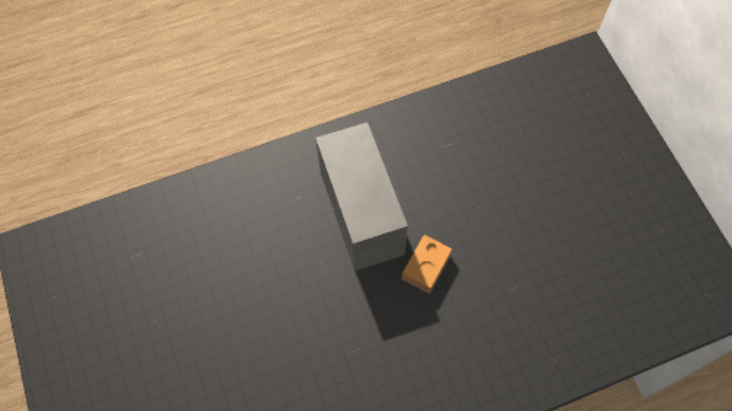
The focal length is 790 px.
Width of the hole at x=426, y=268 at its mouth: 0.9 inches
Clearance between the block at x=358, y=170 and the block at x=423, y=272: 0.5 inches
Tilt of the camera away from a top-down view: 23 degrees
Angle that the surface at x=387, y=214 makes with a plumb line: 90 degrees
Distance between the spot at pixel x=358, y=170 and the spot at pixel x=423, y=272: 6.9 inches
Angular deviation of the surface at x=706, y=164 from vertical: 0 degrees
